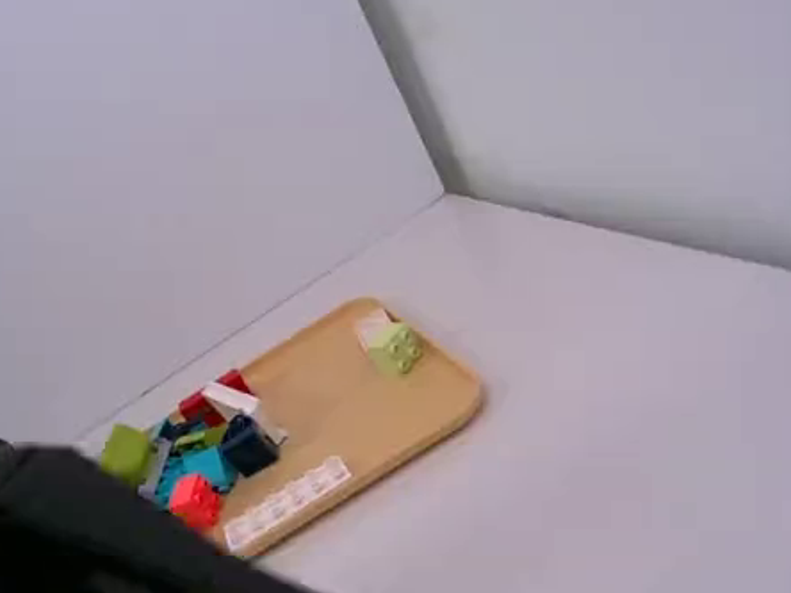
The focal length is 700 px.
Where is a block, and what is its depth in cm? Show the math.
Position in the image: (125, 456)
Endpoints: (104, 447), (146, 461)
Apparent size = sqrt((146 - 104)^2 + (461 - 447)^2) = 44 px
True size: about 3.7 cm
Distance from the camera = focal length * true size / apparent size = 700 * 3.7 / 44 = 58.9 cm
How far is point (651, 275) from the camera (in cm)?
49.8
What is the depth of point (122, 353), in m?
0.79
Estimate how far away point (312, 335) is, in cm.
69.7
